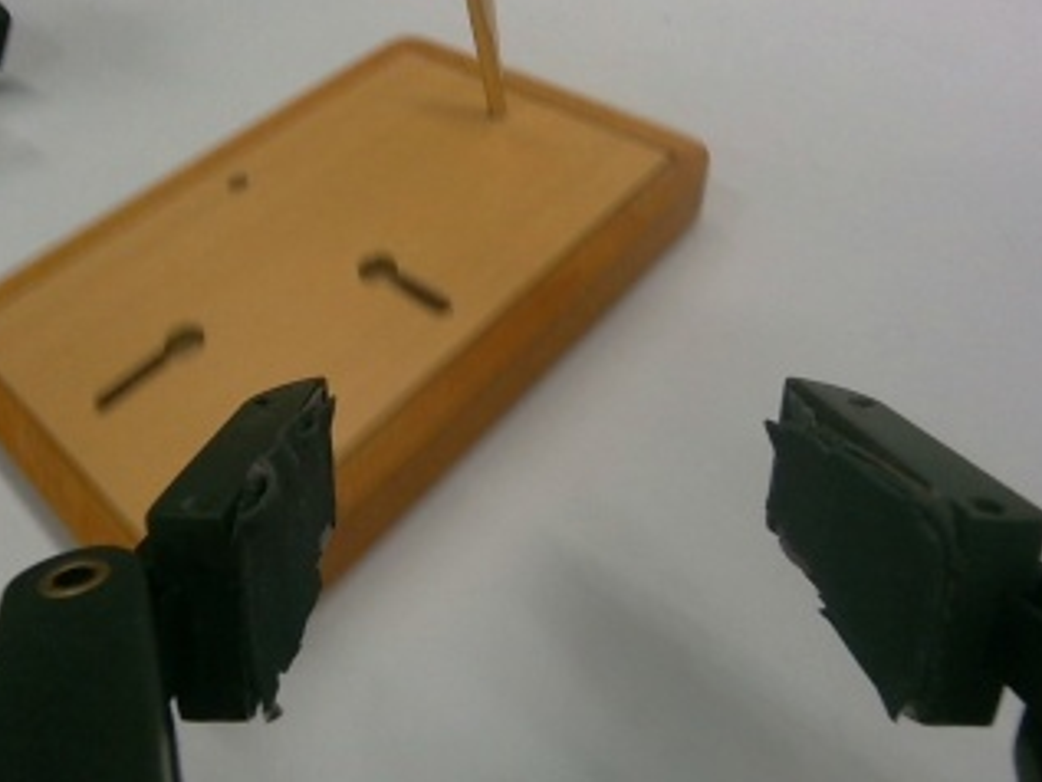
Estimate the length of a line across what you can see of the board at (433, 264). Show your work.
Physical span ≈ 17.3 cm
Opposite edges: (47, 505), (658, 125)
Apparent span = √((658 - 47)² + (505 - 125)²) = 720 px
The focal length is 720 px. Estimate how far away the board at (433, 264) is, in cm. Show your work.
Distance from the camera = focal length · physical span / apparent span = 720 · 17.3 / 720 = 17.3 cm
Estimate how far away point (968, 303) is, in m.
0.18
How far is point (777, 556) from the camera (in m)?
0.14
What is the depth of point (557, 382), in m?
0.17
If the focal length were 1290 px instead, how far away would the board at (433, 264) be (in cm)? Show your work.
Distance from the camera = focal length · physical span / apparent span = 1290 · 17.3 / 720 = 31.0 cm
